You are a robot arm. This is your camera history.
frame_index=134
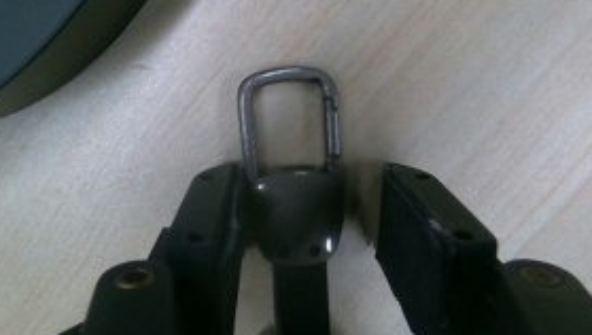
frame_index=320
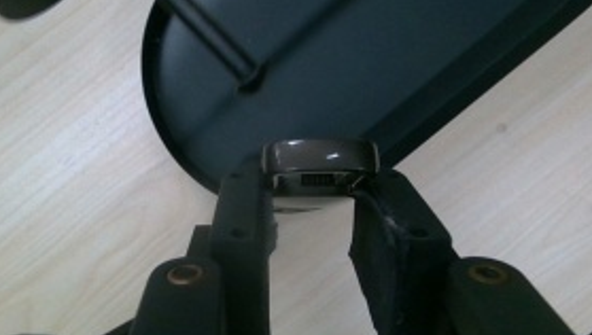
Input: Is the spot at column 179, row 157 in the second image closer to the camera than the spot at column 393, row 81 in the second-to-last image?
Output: nope
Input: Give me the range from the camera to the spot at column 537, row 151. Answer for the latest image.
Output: 0.293 m
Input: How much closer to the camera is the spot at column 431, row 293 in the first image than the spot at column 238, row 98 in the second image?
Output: 0.193 m
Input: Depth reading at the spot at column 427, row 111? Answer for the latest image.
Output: 0.279 m
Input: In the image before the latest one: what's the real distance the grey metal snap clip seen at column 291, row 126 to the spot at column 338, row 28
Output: 0.023 m
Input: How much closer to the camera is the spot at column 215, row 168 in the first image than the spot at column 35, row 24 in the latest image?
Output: 0.148 m
